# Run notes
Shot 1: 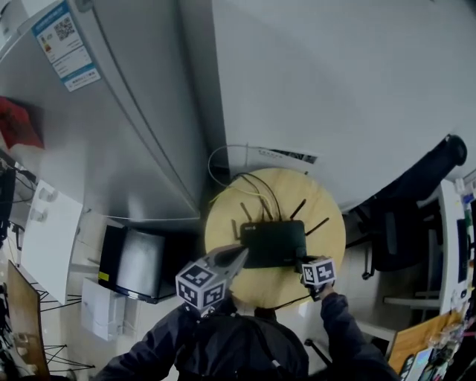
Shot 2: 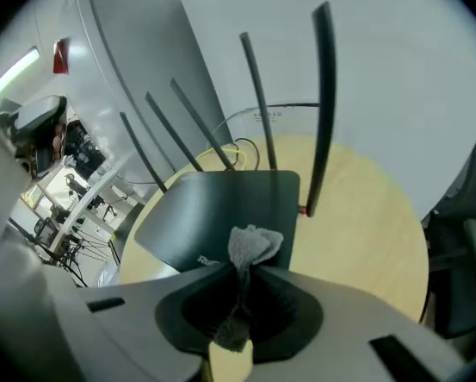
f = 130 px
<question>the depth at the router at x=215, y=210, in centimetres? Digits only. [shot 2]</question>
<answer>17.3</answer>
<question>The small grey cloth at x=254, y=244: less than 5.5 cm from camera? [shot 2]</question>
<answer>no</answer>
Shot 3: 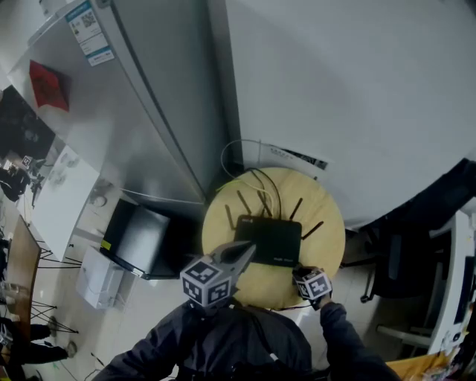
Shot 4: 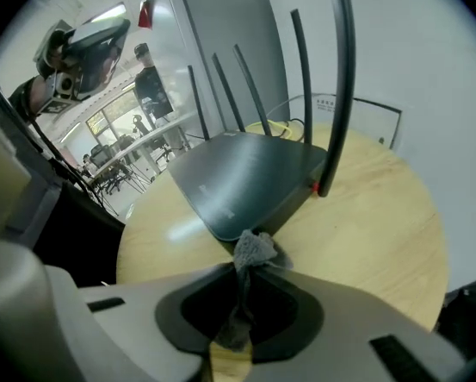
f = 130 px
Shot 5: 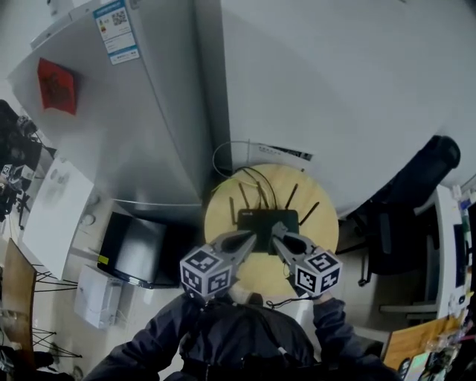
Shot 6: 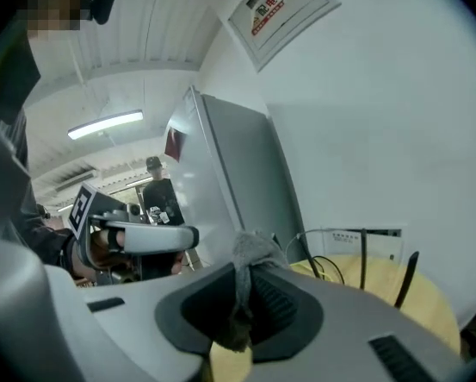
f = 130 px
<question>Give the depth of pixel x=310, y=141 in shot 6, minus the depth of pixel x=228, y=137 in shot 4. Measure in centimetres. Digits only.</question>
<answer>18.2</answer>
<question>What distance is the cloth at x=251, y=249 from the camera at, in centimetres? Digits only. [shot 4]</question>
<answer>9.7</answer>
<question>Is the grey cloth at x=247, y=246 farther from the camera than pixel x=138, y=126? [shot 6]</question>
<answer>no</answer>
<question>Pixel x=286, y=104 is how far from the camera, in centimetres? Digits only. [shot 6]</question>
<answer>47.8</answer>
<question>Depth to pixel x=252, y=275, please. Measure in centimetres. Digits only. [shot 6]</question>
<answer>8.7</answer>
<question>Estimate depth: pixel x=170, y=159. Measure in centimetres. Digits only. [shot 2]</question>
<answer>45.7</answer>
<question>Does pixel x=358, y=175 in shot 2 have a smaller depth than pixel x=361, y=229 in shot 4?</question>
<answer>no</answer>
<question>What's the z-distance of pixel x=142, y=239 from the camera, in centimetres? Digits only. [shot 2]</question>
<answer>17.6</answer>
